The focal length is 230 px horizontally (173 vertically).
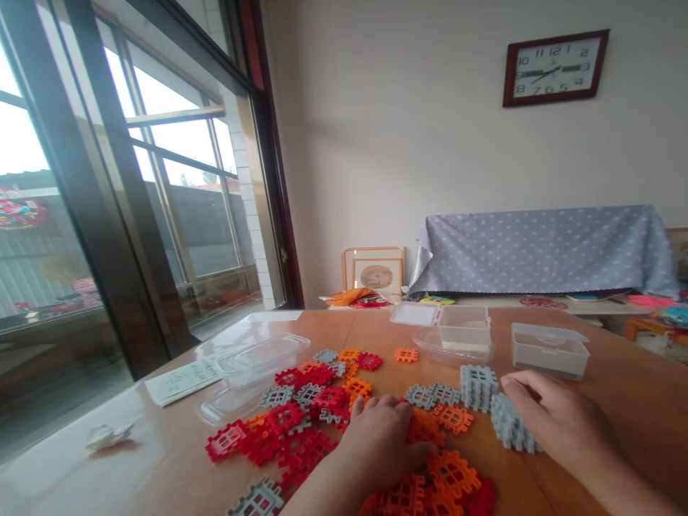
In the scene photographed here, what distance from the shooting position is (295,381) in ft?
1.57

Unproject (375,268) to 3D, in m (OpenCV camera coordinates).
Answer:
(0.255, 0.115, 1.804)

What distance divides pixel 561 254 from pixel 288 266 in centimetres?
182.1

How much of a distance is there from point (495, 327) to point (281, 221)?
1434mm

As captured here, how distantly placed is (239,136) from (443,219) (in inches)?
57.13

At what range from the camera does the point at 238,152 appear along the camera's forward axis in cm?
155.5

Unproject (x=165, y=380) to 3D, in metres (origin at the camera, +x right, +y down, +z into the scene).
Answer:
(-0.410, 0.377, 0.559)

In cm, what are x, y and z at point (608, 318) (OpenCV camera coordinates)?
(193.5, 59.1, 147.7)

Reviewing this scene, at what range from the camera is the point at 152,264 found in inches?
32.10

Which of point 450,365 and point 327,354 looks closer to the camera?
point 450,365

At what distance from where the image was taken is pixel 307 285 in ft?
6.66

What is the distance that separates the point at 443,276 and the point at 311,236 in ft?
3.73

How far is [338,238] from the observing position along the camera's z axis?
76.33 inches

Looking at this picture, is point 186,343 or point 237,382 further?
point 186,343

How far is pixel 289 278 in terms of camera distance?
169.7 cm

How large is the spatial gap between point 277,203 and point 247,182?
272 millimetres

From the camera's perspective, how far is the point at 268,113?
55.62 inches

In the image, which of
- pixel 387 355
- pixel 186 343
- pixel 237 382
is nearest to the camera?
pixel 237 382

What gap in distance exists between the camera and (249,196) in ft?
5.39

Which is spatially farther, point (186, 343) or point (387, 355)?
point (186, 343)

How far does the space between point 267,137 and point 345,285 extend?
1.41 m

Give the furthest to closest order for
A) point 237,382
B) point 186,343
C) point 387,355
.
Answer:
1. point 186,343
2. point 387,355
3. point 237,382

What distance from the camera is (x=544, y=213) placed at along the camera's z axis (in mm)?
1294
